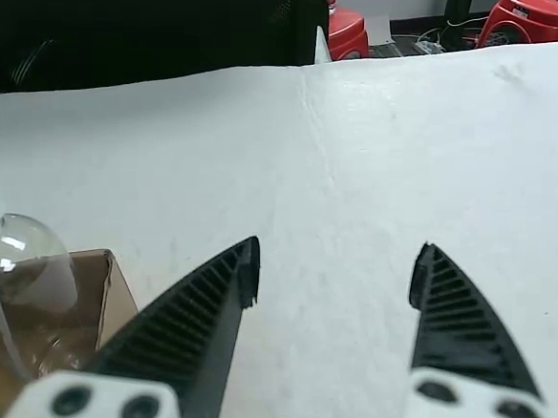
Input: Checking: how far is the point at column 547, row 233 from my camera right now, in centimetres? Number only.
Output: 27.7
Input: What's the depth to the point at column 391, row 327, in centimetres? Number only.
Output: 23.1
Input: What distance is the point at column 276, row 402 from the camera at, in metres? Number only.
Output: 0.204
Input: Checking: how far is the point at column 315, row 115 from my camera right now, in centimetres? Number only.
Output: 39.5
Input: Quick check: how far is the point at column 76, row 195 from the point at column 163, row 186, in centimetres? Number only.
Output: 6.3
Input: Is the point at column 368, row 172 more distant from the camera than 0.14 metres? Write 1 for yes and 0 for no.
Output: 1
